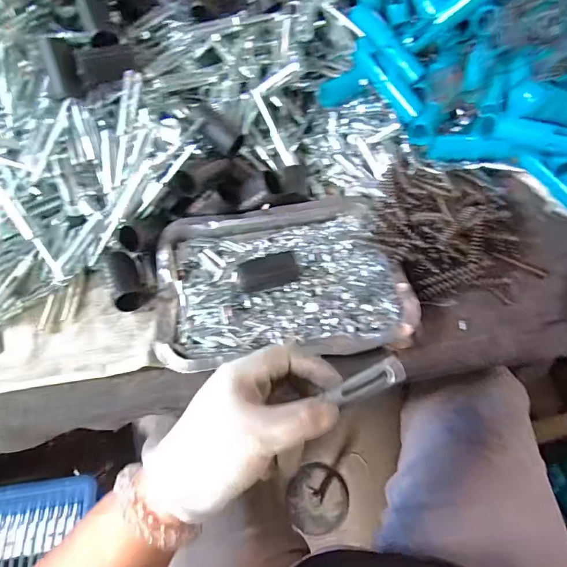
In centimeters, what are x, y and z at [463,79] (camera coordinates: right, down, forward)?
(24.5, -27.6, 53.7)

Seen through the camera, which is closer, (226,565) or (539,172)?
(226,565)

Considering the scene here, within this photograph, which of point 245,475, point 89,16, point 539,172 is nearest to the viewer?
point 245,475

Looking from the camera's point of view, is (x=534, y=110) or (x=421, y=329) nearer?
(x=421, y=329)

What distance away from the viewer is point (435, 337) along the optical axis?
1.303 ft

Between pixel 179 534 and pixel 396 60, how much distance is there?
0.558m

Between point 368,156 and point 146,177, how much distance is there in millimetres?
284

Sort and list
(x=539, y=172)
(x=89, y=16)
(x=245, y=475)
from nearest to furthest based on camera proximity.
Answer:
(x=245, y=475), (x=89, y=16), (x=539, y=172)

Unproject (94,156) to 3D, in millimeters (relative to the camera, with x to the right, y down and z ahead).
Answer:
(-221, -148, 463)

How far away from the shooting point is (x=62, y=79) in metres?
0.454

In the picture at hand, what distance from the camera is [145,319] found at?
0.414 meters

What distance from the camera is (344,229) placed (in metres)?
0.468

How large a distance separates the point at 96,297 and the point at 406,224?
0.350 meters

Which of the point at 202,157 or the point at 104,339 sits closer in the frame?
the point at 104,339

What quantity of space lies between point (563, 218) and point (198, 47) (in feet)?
1.629

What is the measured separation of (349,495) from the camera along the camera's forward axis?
83.1 centimetres

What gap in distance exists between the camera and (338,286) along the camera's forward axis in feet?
1.373

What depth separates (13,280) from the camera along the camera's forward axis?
420 mm

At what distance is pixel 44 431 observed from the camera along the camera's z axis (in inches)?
14.59

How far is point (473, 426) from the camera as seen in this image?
0.455 meters

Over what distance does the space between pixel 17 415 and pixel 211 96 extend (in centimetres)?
42.3

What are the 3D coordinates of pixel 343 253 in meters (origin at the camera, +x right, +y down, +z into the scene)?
(0.068, -0.034, 0.447)

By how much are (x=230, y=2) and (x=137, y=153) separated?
0.257m
